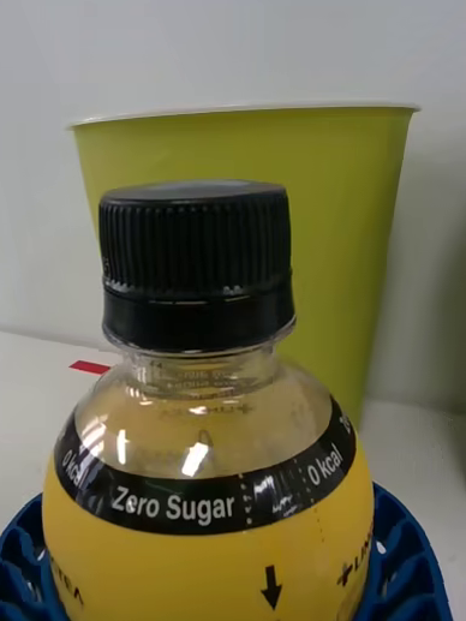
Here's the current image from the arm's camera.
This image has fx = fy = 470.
[INFO] the spot at (34,145) vs the spot at (452,532) nearer camera: spot at (452,532)
[INFO] measured depth of the spot at (370,28) (centimeters): 31.8
[INFO] d(the spot at (452,532), the spot at (422,233)) (centimeters): 20.3
[INFO] range to the spot at (422,233) (centimeters): 35.5
[INFO] estimated depth of the spot at (339,285) (centimeters): 24.7
[INFO] the spot at (41,149) depth (from camera) (centimeters): 46.2
[INFO] the spot at (389,205) distance to camera (centimeters): 25.5
